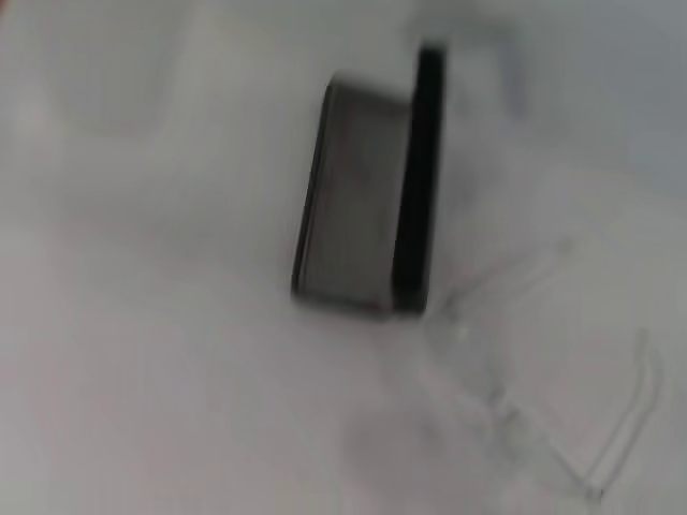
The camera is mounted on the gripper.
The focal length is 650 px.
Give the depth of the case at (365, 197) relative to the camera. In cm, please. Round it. Roughly 43 cm.
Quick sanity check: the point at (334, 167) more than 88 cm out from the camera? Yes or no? no
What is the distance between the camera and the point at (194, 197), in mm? Around 399 mm.
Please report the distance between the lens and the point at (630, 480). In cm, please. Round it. 44 cm.
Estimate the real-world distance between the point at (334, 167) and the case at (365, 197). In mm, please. That's roughly 29 mm.
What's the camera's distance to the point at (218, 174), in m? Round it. 0.41 m, roughly.
